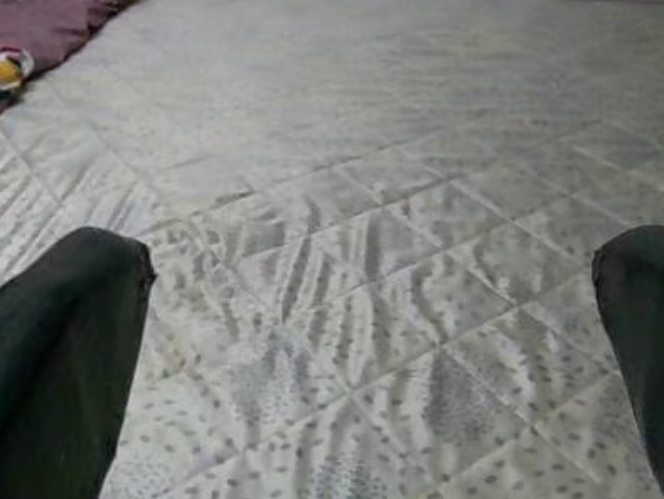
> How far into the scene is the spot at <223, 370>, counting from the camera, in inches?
Maybe 22.6 inches.
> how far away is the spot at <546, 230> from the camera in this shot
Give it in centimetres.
Depth: 72.0 centimetres.
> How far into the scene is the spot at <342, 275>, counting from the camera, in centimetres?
66.3 centimetres or so.
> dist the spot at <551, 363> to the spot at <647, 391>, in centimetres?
About 51.5 centimetres.
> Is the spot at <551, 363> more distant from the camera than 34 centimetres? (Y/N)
Y
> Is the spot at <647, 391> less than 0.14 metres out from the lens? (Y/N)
Y
